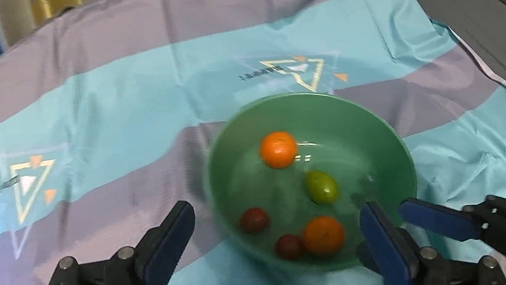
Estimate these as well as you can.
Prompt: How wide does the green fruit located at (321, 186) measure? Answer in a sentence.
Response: My estimate is 3.8 centimeters.

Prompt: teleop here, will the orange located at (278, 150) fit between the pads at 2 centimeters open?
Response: No.

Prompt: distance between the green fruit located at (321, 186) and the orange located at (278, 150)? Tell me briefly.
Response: Around 6.6 centimeters, point to point.

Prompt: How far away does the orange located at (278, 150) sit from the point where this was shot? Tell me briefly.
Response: Maybe 28.0 centimeters.

